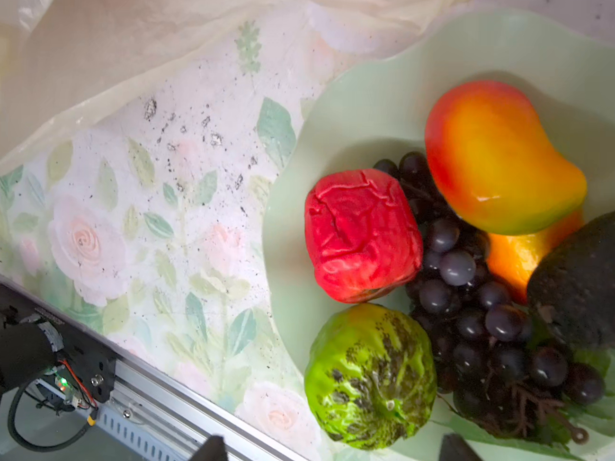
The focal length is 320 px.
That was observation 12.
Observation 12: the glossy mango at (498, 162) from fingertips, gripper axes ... right 7.1 centimeters, up 6.6 centimeters, forward 7.5 centimeters
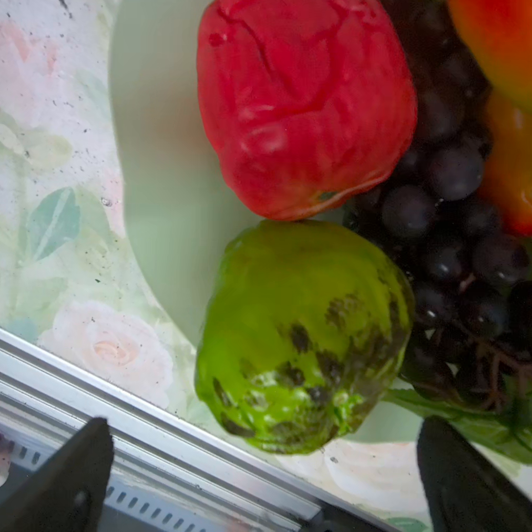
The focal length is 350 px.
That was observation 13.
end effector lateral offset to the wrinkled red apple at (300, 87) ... right 1.0 centimeters
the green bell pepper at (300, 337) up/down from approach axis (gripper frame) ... up 2.6 centimeters
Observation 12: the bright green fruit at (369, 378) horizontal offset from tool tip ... right 1.9 centimeters
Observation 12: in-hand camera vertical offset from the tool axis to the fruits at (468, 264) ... up 1.5 centimeters
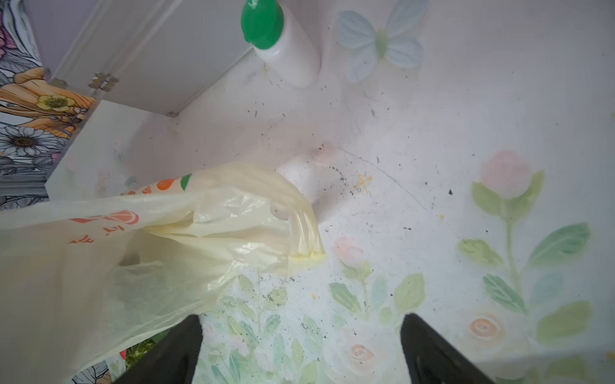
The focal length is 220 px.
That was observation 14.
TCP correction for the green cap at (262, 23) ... left 3.3 centimeters, up 13.7 centimeters
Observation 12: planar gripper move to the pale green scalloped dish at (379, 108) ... right 2.8 centimeters, up 8.4 centimeters
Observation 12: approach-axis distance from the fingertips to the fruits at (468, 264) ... 8.9 centimeters
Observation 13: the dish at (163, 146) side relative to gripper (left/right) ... left
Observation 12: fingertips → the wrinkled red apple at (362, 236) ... 9.3 centimeters
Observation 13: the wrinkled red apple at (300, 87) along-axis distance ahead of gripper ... 2.9 centimeters
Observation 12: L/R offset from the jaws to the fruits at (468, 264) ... right 7.3 centimeters
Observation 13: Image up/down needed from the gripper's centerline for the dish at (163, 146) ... up
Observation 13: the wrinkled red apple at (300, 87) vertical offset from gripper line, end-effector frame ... up 7.9 centimeters
